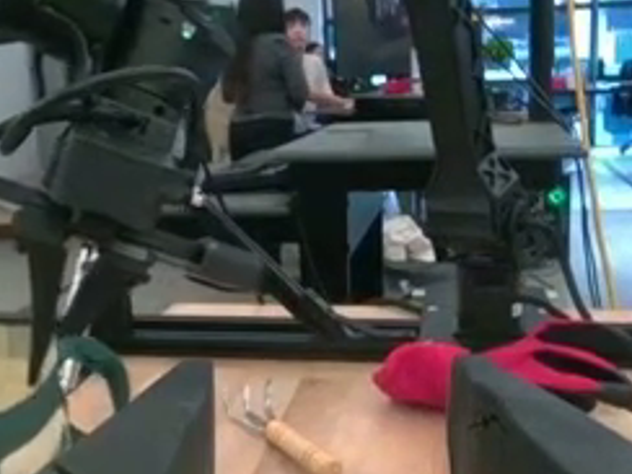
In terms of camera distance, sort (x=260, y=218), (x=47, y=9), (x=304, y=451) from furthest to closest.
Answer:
(x=260, y=218)
(x=304, y=451)
(x=47, y=9)

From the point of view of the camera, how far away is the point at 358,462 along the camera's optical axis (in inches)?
22.54

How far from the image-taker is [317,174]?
124.9 centimetres

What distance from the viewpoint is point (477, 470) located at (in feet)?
0.313

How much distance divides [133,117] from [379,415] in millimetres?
338

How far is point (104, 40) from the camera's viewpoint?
1.364 feet

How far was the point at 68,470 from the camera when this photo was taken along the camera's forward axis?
0.070 m

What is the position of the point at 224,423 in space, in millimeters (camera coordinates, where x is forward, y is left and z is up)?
(638, 71, -142)

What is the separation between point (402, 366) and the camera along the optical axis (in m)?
0.657

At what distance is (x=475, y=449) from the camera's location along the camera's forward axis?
9.5cm

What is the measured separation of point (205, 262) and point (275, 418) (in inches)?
9.52

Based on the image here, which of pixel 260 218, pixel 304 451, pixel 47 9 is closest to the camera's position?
pixel 47 9

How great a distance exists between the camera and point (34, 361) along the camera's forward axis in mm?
416

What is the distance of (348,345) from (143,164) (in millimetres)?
396

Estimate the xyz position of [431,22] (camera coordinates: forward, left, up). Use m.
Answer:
(0.661, -0.088, 0.167)

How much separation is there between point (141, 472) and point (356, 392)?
634 mm

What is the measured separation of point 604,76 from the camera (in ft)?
17.650

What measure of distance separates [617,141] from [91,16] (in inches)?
215.63

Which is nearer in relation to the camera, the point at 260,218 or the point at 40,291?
the point at 40,291

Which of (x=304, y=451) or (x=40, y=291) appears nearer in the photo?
(x=40, y=291)

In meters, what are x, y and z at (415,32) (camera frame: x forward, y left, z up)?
(0.671, -0.077, 0.161)

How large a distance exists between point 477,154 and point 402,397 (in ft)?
0.678
